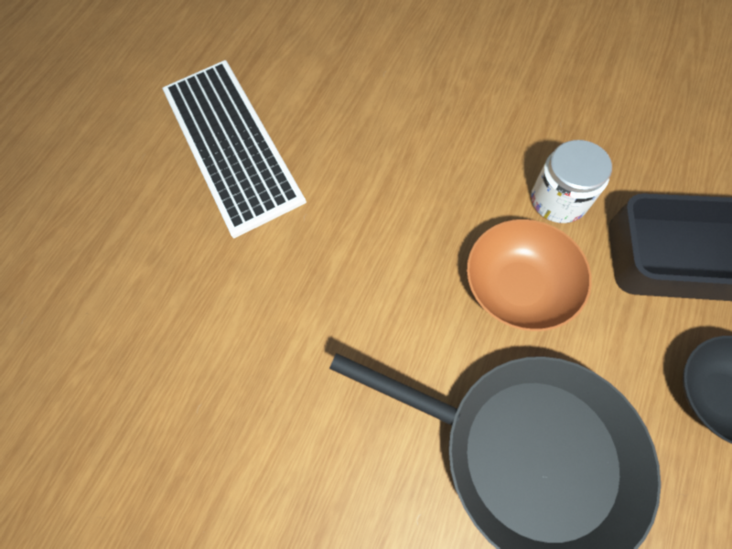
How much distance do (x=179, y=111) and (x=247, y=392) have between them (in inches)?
20.58

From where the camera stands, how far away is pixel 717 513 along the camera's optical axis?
53.2 centimetres

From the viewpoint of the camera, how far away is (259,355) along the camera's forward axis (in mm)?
644

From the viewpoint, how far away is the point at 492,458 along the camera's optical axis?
1.863 feet

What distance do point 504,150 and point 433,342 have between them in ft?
1.154

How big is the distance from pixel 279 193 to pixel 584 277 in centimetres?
47.4

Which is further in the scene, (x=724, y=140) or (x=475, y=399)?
(x=724, y=140)

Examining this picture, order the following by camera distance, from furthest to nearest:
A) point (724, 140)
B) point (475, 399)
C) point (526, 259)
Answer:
point (724, 140)
point (526, 259)
point (475, 399)

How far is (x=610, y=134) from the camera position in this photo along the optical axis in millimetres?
744

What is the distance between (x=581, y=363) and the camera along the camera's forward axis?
60.8 centimetres

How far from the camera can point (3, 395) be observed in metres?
0.648

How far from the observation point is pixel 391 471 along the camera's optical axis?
1.883 ft

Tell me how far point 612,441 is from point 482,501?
18.3cm

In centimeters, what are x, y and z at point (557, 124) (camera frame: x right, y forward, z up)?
(32.5, 75.9, 25.4)

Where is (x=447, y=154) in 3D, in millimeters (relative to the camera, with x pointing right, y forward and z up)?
(138, 752, 202)

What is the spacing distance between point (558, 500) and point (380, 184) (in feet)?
1.683

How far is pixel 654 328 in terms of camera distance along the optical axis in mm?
619

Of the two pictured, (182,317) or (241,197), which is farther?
(241,197)

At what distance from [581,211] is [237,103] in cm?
60.7

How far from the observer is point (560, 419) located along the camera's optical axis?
0.580 m

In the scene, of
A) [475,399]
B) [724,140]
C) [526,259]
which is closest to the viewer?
[475,399]

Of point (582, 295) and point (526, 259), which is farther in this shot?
point (526, 259)

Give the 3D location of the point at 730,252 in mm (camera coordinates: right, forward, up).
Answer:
(530, 650, 33)
